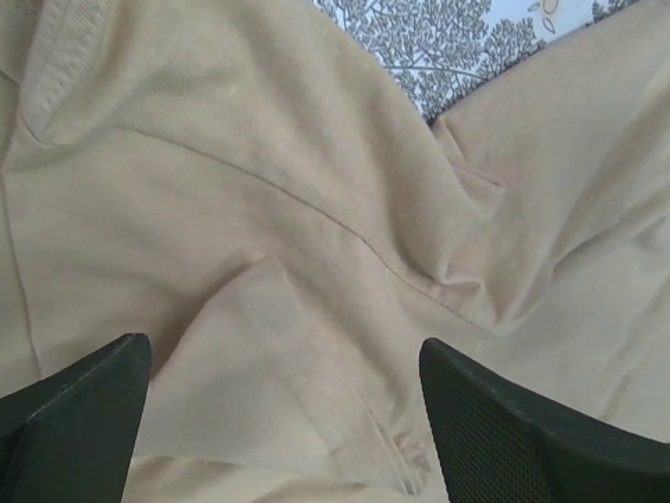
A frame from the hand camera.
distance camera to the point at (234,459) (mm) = 201
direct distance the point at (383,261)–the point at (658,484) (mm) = 165
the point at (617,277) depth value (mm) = 339
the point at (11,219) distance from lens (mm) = 150
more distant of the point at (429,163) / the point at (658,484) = point at (429,163)
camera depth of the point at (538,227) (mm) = 241
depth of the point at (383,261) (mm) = 218
